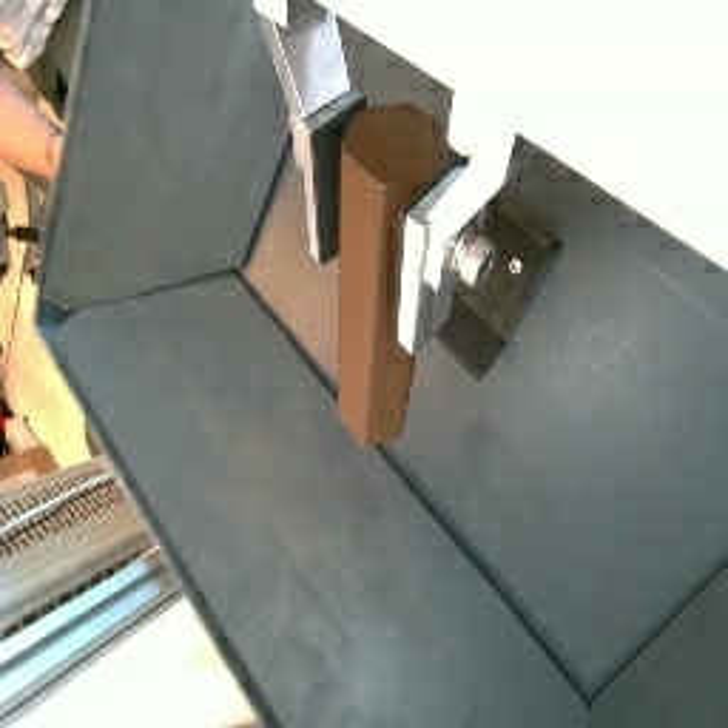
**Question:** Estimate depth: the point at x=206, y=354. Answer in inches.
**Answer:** Roughly 20.2in.

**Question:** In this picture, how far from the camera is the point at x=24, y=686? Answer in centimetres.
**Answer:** It's about 36.0cm away.

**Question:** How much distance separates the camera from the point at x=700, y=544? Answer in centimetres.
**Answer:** Its depth is about 34.1cm.

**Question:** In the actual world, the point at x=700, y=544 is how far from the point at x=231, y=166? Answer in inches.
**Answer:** I'd say 20.2in.

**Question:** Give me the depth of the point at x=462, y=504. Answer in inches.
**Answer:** Depth: 17.2in.

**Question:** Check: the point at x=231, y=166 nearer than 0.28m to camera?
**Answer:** No.

